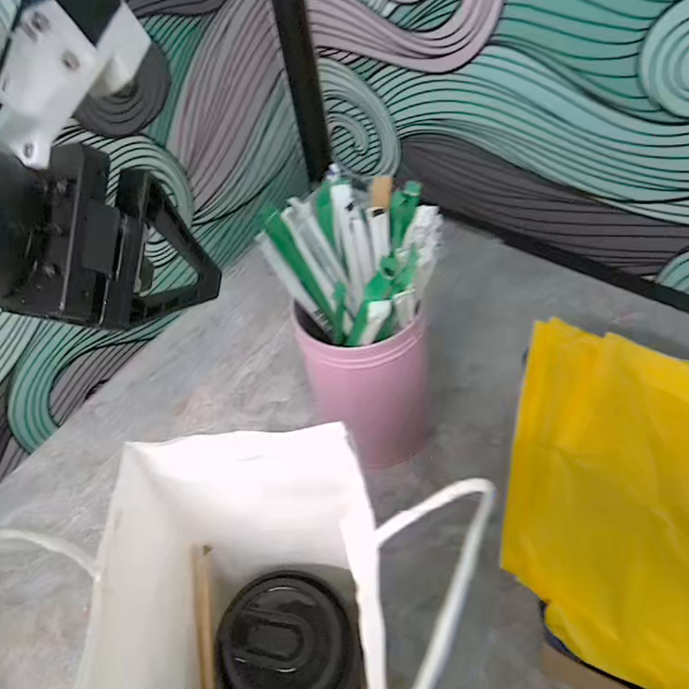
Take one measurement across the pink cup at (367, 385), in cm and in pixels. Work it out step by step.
Actual size ≈ 9.3 cm
Edges: (312, 388), (427, 383)
Apparent size = sqrt((427 - 312)^2 + (388 - 383)^2) = 115 px
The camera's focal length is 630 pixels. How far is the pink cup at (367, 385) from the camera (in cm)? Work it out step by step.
Distance from the camera = focal length * actual size / apparent size = 630 * 9.3 / 115 = 50.9 cm
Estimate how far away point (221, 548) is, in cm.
40.3
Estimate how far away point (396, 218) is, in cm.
46.1
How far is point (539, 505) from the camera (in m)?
0.421
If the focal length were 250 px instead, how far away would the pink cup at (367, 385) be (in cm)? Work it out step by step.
Distance from the camera = focal length * actual size / apparent size = 250 * 9.3 / 115 = 20.2 cm
